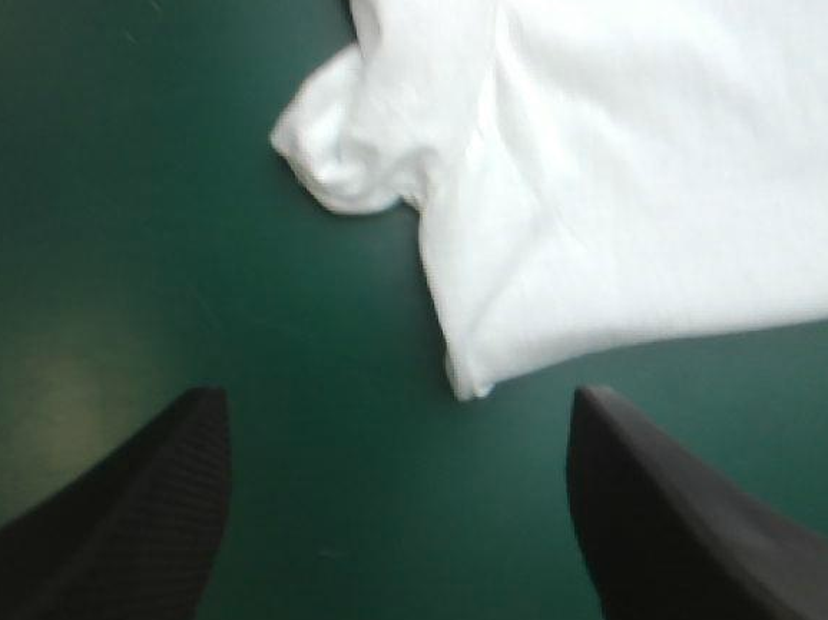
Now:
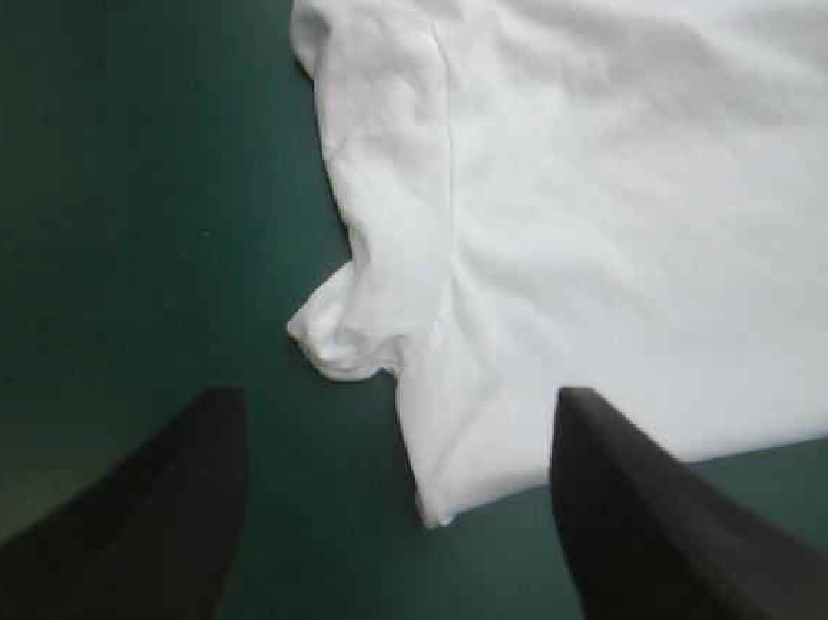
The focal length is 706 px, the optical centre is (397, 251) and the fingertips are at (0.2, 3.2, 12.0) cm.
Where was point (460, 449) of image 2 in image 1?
[502, 301]
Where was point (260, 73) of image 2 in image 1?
out of view
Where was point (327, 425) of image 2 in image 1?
[329, 268]
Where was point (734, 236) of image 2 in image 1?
out of view
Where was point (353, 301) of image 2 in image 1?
[359, 100]
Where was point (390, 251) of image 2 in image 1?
[411, 26]
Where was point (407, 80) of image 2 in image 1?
out of view
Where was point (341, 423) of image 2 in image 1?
[348, 265]
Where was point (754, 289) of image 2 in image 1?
out of view
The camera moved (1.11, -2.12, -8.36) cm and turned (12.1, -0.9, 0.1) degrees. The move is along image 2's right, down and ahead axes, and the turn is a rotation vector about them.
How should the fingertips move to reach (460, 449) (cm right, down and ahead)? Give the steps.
Match in image 1: (502, 301)
Lens distortion: small
Without the rotation = (502, 301) rotated by (-12.1, 0.9, -0.1) degrees = (518, 456)
Parallax in x = 518 - 460 = 58 px
Pixels from centre = 518 - 397 = 121 px
Depth = (focal length · move right - pixels from centre · move ahead) / parallax = (706 · 1.11 - 121 · (-8.36)) / 58 = (783.66 - (-1011.56)) / 58 = 1795.22 / 58 = 31.0 cm
Right of the camera = (x - centre x) · depth / focal length = (460 - 397) · 31.0 / 706 = 2.8 cm
Down from the camera = (y - centre y) · depth / focal length = (449 - 251) · 31.0 / 706 = 8.7 cm
From the fingertips = (right, down, depth) - fingertips = (2.8, 8.7, 31.0) - (0.2, 3.2, 12.0) = (2.6, 5.5, 19.0) cm
Between the fingers? no
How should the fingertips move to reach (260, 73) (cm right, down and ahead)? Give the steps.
Match in image 1: out of view, so can't triangulate
Estimated depth ≈ 34.4 cm
Right of the camera = (x - centre x) · depth / focal length = (260 - 397) · 34.4 / 706 = -6.7 cm
Down from the camera = (y - centre y) · depth / focal length = (73 - 251) · 34.4 / 706 = -8.7 cm
From the fingertips = (right, down, depth) - fingertips = (-6.7, -8.7, 34.4) - (0.2, 3.2, 12.0) = (-6.9, -11.9, 22.4) cm
Between the fingers? no
